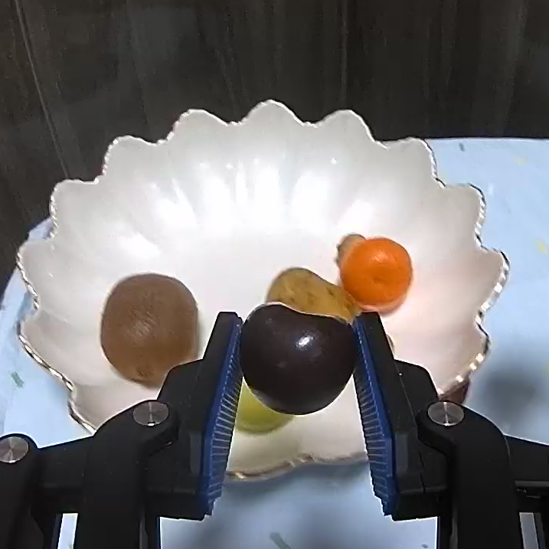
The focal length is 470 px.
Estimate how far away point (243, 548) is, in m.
0.18
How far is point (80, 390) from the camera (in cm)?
19.6
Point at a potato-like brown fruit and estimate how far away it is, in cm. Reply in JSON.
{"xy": [306, 289], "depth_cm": 25.3}
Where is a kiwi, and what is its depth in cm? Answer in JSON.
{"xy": [149, 328], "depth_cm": 22.8}
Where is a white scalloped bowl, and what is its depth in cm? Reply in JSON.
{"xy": [271, 182], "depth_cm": 36.9}
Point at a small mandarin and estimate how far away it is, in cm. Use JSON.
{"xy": [375, 272], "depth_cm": 27.0}
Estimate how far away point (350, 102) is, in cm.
73.6
